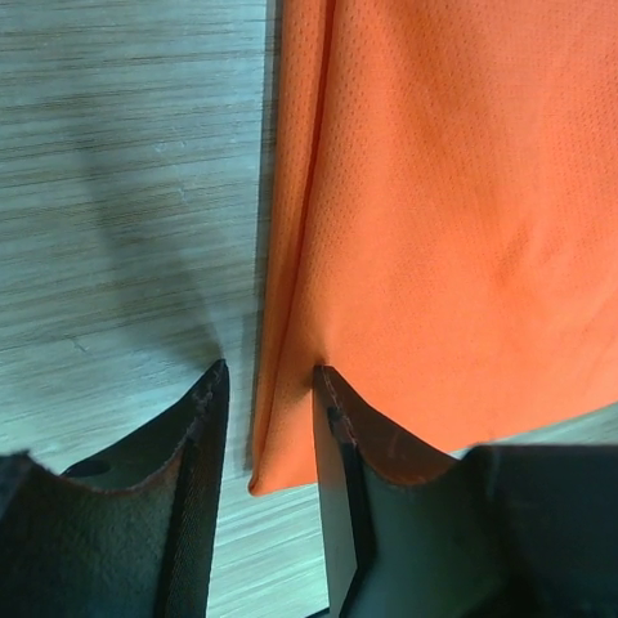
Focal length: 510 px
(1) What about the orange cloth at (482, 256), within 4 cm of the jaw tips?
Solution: nope
